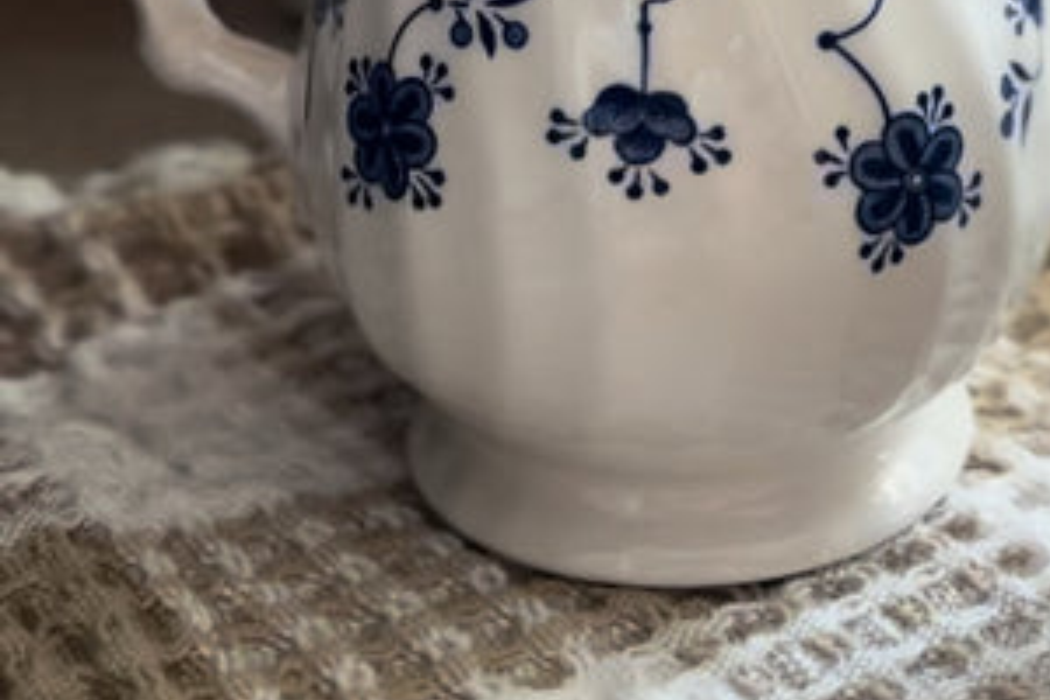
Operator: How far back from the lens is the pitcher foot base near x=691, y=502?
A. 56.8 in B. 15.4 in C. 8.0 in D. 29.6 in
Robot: B
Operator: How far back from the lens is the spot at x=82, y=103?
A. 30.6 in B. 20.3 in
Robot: B
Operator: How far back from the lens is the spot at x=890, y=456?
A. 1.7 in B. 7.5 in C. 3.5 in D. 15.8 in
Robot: D
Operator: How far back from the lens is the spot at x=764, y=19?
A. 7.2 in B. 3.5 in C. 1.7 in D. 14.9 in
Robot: D
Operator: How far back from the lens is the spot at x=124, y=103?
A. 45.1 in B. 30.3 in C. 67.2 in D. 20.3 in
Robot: D
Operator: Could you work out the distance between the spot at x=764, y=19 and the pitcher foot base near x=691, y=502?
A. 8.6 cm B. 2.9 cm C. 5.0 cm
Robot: C
